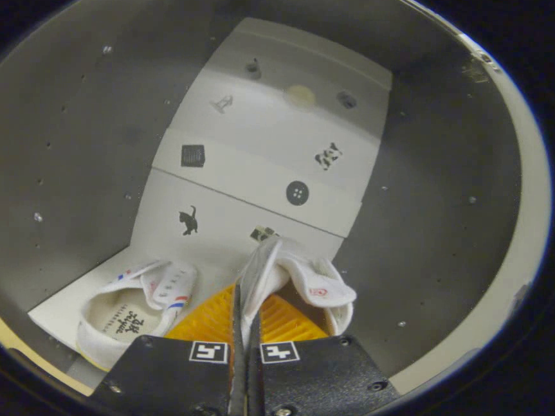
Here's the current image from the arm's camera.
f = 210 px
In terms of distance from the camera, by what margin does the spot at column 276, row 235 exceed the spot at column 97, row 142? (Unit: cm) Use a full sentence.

Compared with the spot at column 97, row 142, the spot at column 276, row 235 is farther from the lens by 18.9 cm.

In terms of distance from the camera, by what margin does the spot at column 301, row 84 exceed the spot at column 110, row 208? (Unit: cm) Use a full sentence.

Compared with the spot at column 110, row 208, the spot at column 301, row 84 is farther from the lens by 10.9 cm.

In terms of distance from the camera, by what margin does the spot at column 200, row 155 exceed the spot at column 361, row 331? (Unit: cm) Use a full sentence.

Compared with the spot at column 361, row 331, the spot at column 200, row 155 is farther from the lens by 10.1 cm.

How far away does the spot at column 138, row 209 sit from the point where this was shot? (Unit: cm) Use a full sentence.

In this image, the depth of the spot at column 138, row 209 is roughly 28.6 cm.

